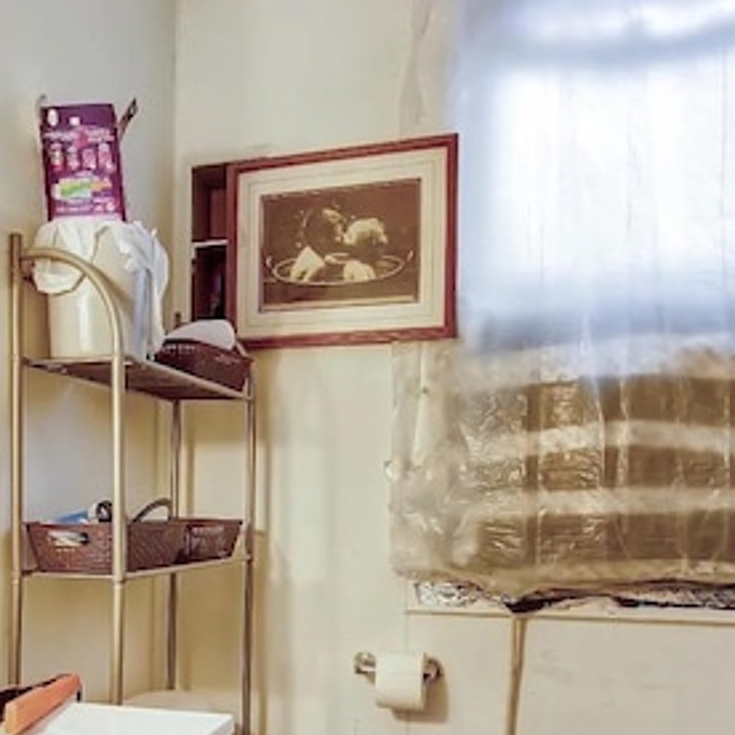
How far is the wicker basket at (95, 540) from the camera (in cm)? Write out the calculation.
Edges: (26, 557), (184, 527)
Real size ≈ 25.1 cm
Apparent size = √((184 - 26)² + (557 - 527)²) = 161 px
Focal length ≈ 770 px
Depth = focal length · real size / apparent size = 770 · 25.1 / 161 = 120.0 cm
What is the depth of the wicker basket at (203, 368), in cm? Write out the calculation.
Edges: (163, 345), (249, 375)
Real size ≈ 17.6 cm
Apparent size = √((249 - 163)² + (375 - 345)²) = 91 px
Depth = focal length · real size / apparent size = 770 · 17.6 / 91 = 148.9 cm
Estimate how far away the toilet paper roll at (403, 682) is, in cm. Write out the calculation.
Edges: (400, 651), (400, 711)
Real size ≈ 12.3 cm
Apparent size = 711 - 651 = 60 px
Depth = focal length · real size / apparent size = 770 · 12.3 / 60 = 157.8 cm
